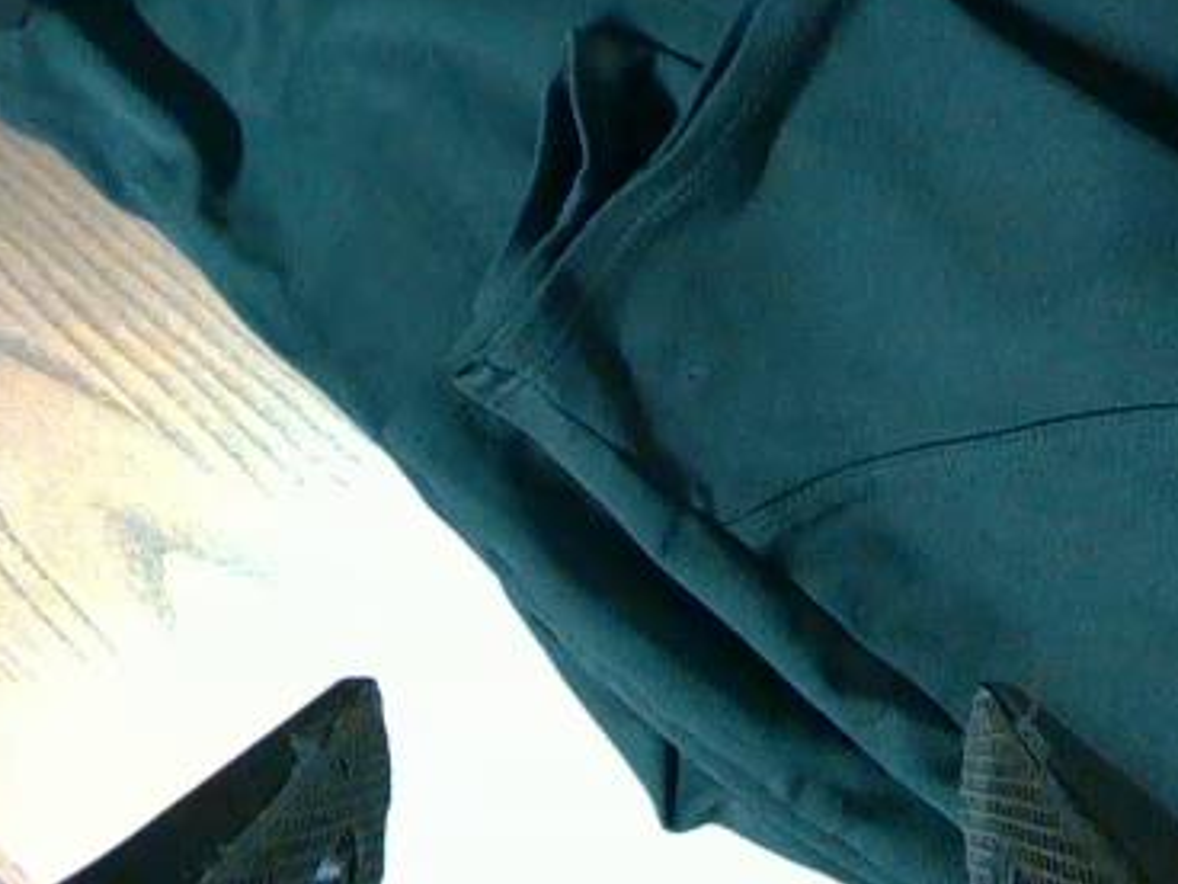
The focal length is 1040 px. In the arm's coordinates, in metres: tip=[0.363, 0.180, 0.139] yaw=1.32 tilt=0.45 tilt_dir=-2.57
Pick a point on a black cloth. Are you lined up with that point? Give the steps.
Black cloth: at (933, 344)
Spot straight below the gripper: (891, 470)
Offset right in the image: about 0.008 m
Offset up in the image: about 0.027 m
Image right, in the arm's axes = (cos(yaw), sin(yaw)) = (cos(1.32), sin(1.32)) = (0.248, 0.969)
Image up, in the arm's axes = (-sin(yaw), cos(yaw)) = (-0.969, 0.248)
Move = offset right * image right + offset up * image up = 0.008 * (0.248, 0.969) + 0.027 * (-0.969, 0.248) = (-0.024, 0.014) m
Target = tip + move = (0.363, 0.180) + (-0.024, 0.014) = (0.339, 0.194) m
Length of the move = sqrt((-0.024)^2 + 0.014^2) = 0.028 m
Lined up (within 0.02 m)? 0.028 >= 0.02, so no
